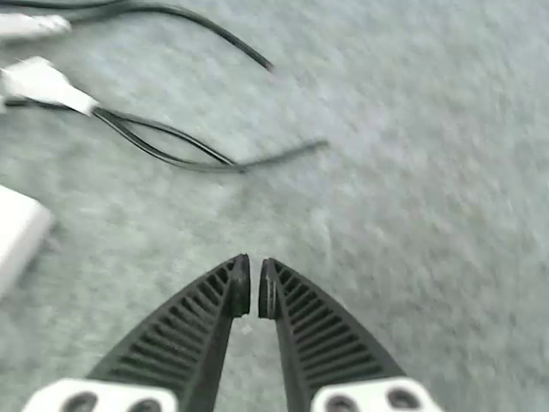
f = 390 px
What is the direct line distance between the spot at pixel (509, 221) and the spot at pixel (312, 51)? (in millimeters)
roughly 145 millimeters

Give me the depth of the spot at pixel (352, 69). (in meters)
roughly 0.232 meters

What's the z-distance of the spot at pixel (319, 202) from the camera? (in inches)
roughly 8.0 inches

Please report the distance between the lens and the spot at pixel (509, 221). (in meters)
roughly 0.207 meters

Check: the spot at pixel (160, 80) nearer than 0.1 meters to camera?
no

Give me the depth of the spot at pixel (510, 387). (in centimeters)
roughly 18.1 centimeters

